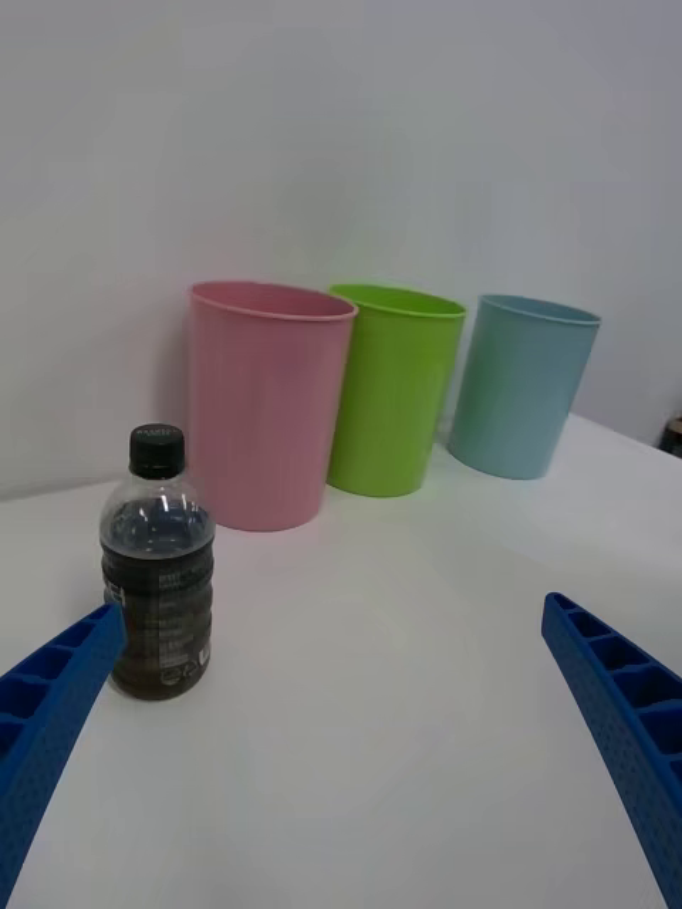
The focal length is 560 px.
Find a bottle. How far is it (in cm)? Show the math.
Location: (159, 570)
Endpoints: (101, 562), (213, 562)
Size in the image = 213 − 101 = 112 px
True size ≈ 6.6 cm
Distance from the camera = focal length × true size ÷ size in the image = 560 × 6.6 ÷ 112 = 33.0 cm
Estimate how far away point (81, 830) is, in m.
0.289
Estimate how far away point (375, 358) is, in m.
0.594
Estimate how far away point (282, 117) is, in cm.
56.9
